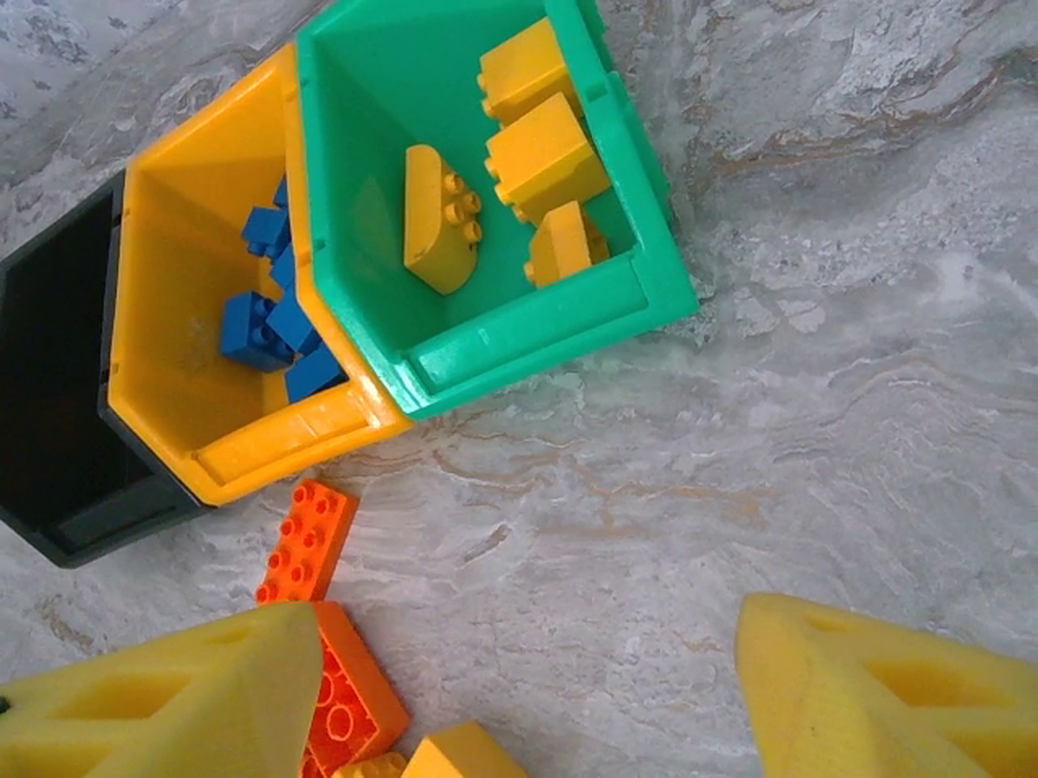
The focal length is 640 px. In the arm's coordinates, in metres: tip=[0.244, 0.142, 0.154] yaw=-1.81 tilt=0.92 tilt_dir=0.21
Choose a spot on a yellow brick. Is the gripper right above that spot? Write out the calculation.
Yellow brick: pixel (463, 754)
Where the gripper would land: (739, 621)
Gap right in the picture ~ -0.093 m
Gap up in the picture ~ -0.041 m
Picture right, in the arm's axes = (cos(yaw), sin(yaw)) = (cos(-1.81), sin(-1.81)) = (-0.237, -0.972)
Picture up, in the arm's axes = (-sin(yaw), cos(yaw)) = (0.972, -0.237)
Move = gap right * picture right + gap up * picture up = -0.093 * (-0.237, -0.972) + (-0.041) * (0.972, -0.237) = (-0.018, 0.100) m
New position = tip + move = (0.244, 0.142) + (-0.018, 0.100) = (0.226, 0.242) m
Length of the move = sqrt((-0.018)**2 + 0.100**2) = 0.102 m
Lined up (within 0.02 m)? 0.102 >= 0.02, so no
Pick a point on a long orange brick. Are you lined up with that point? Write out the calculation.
Long orange brick: pixel (308, 538)
Where the gripper would land: (739, 621)
Gap right in the picture ~ -0.183 m
Gap up in the picture ~ 0.040 m
Picture right, in the arm's axes = (cos(yaw), sin(yaw)) = (cos(-1.81), sin(-1.81)) = (-0.237, -0.972)
Picture up, in the arm's axes = (-sin(yaw), cos(yaw)) = (0.972, -0.237)
Move = gap right * picture right + gap up * picture up = -0.183 * (-0.237, -0.972) + 0.040 * (0.972, -0.237) = (0.082, 0.168) m
New position = tip + move = (0.244, 0.142) + (0.082, 0.168) = (0.326, 0.310) m
Length of the move = sqrt(0.082**2 + 0.168**2) = 0.187 m
Lined up (within 0.02 m)? 0.187 >= 0.02, so no
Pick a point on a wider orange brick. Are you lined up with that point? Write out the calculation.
Wider orange brick: pixel (349, 705)
Where the gripper would land: (739, 621)
Gap right in the picture ~ -0.147 m
Gap up in the picture ~ -0.029 m
Picture right, in the arm's axes = (cos(yaw), sin(yaw)) = (cos(-1.81), sin(-1.81)) = (-0.237, -0.972)
Picture up, in the arm's axes = (-sin(yaw), cos(yaw)) = (0.972, -0.237)
Move = gap right * picture right + gap up * picture up = -0.147 * (-0.237, -0.972) + (-0.029) * (0.972, -0.237) = (0.007, 0.150) m
New position = tip + move = (0.244, 0.142) + (0.007, 0.150) = (0.251, 0.292) m
Length of the move = sqrt(0.007**2 + 0.150**2) = 0.150 m
Lined up (within 0.02 m)? 0.150 >= 0.02, so no
